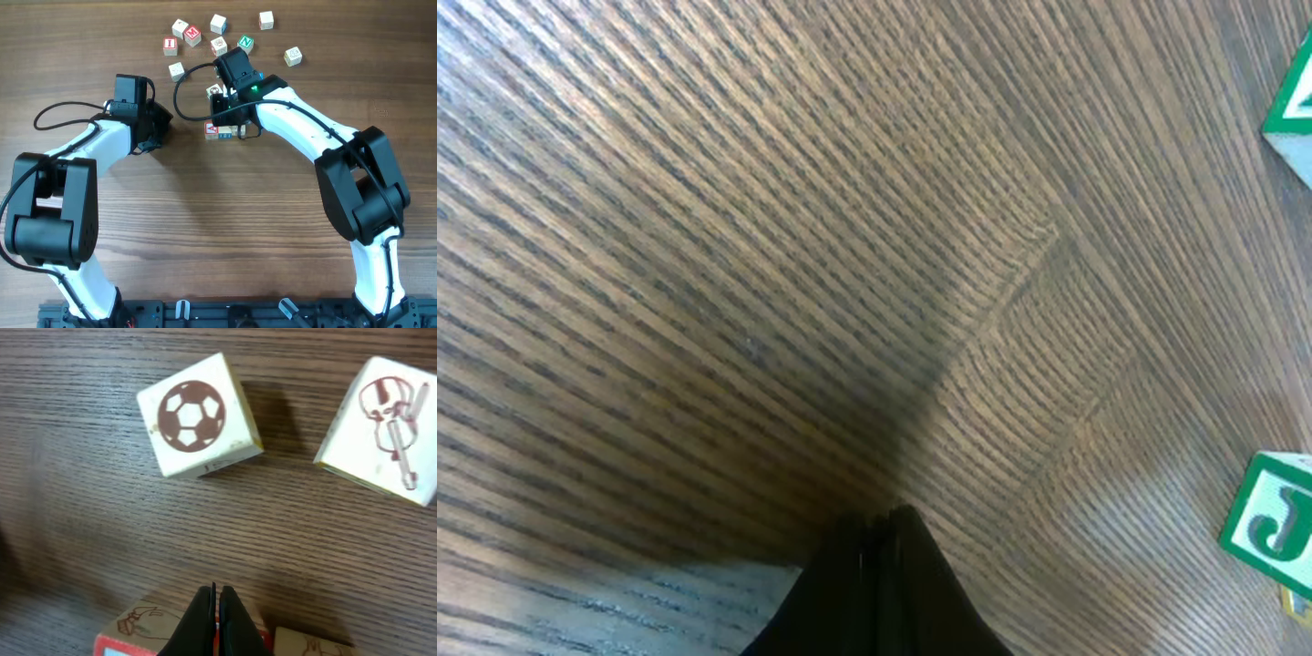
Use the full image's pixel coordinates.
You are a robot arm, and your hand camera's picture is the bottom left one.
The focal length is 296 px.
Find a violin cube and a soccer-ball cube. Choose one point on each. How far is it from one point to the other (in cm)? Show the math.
Violin cube: at (399, 428), depth ≈ 7.4 cm
Soccer-ball cube: at (200, 417), depth ≈ 8.7 cm
Offset in the image plane ≈ 5.2 cm
Depth offset = 8.7 − 7.4 = 1.3 cm
Total distance = √(offset in the image plane² + depth offset²) = √(5.2² + 1.3²) = 5.4 cm
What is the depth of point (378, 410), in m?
0.07
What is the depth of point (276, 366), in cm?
10.9
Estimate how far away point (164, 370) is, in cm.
12.1
